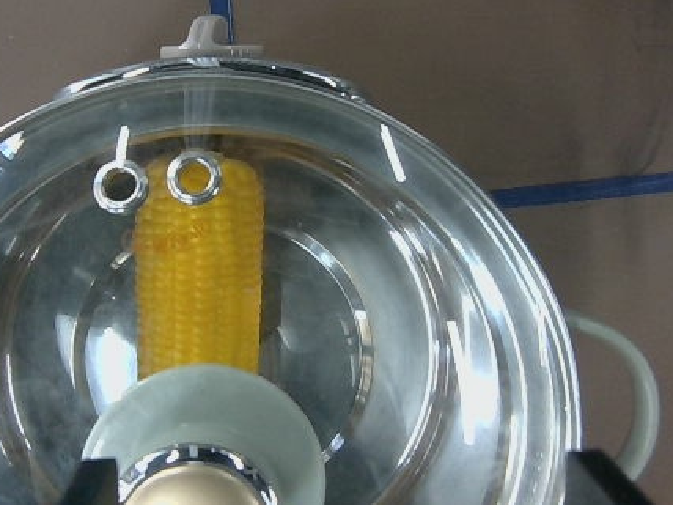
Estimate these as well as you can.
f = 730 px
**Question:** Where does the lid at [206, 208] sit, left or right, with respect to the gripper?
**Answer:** left

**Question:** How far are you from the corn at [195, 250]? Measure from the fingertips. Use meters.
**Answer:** 0.125

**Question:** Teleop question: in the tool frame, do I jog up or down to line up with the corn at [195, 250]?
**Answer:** up

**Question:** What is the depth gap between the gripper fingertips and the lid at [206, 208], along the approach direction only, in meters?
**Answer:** 0.110

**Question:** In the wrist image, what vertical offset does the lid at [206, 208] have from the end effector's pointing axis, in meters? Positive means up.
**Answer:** +0.046

